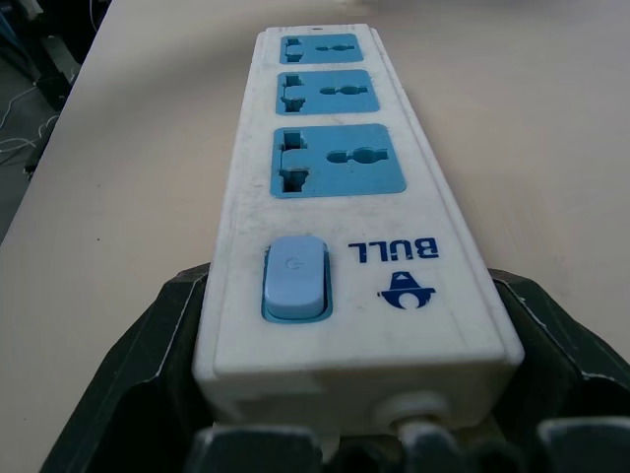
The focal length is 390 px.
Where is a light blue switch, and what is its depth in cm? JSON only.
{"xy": [293, 278], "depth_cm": 6.7}
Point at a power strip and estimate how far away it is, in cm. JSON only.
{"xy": [355, 319], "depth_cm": 6.4}
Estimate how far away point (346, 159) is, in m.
0.10
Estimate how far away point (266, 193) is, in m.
0.09
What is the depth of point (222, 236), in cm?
8.0
